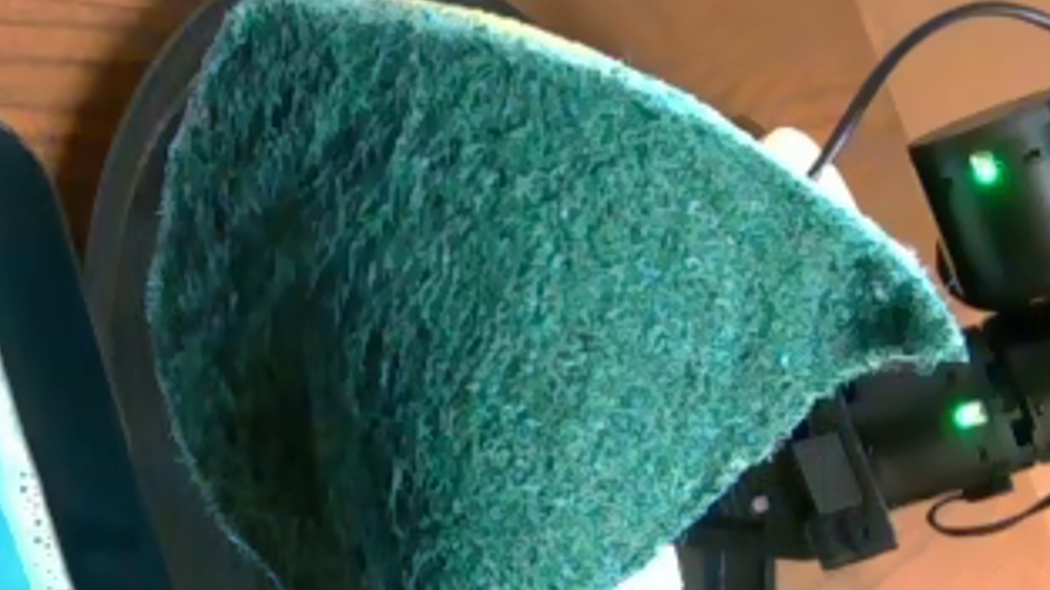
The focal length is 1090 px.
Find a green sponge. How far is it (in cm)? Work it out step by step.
Position in the image: (514, 303)
Endpoints: (215, 508), (690, 98)
Apparent size = √((690 - 215)² + (508 - 98)²) = 627 px
Real size ≈ 5.3 cm
Distance = focal length × real size / apparent size = 1090 × 5.3 / 627 = 9.2 cm
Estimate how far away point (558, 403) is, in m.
0.086
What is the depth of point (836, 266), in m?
0.094
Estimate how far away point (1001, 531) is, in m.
0.857
